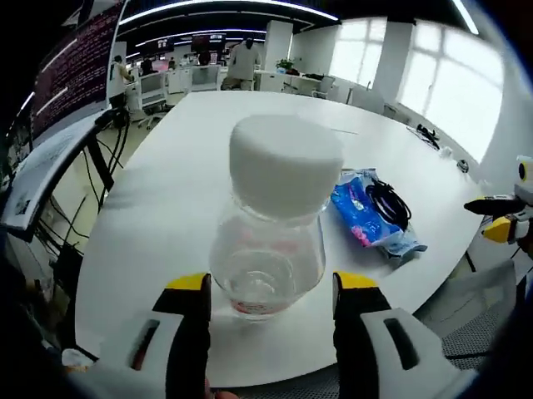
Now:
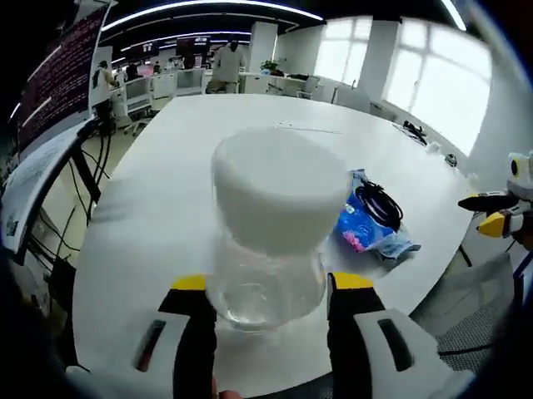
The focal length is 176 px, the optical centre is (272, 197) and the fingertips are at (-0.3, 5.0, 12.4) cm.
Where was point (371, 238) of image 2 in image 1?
[378, 234]
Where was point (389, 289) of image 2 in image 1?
[394, 288]
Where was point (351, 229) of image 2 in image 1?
[358, 224]
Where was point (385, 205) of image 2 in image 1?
[393, 204]
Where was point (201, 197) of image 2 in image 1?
[212, 189]
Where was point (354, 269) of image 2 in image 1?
[360, 264]
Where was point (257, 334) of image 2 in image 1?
[258, 322]
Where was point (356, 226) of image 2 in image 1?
[364, 222]
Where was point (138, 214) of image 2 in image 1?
[149, 203]
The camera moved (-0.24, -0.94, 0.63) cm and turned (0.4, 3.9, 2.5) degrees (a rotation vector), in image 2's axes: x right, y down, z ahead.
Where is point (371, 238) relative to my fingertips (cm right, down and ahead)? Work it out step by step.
In image 1: (378, 234)
Lens distortion: too large to triangulate
Estimated depth ≈ 20.8 cm
Right of the camera ≈ 13.6 cm
Down from the camera ≈ 5.5 cm
Offset = (right, down, depth) - fingertips = (13.6, 5.5, 20.8) - (-0.3, 5.0, 12.4) = (13.9, 0.5, 8.4) cm
If I closed now, would that point be between the fingertips? no
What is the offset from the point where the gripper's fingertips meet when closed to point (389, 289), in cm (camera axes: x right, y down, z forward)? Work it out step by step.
In image 1: (394, 288)
Lens distortion: too large to triangulate
Estimated depth ≈ 18.4 cm
Right of the camera ≈ 16.7 cm
Down from the camera ≈ 13.1 cm
Offset = (right, down, depth) - fingertips = (16.7, 13.1, 18.4) - (-0.3, 5.0, 12.4) = (17.0, 8.1, 6.0) cm
If I closed now, would that point be between the fingertips? no
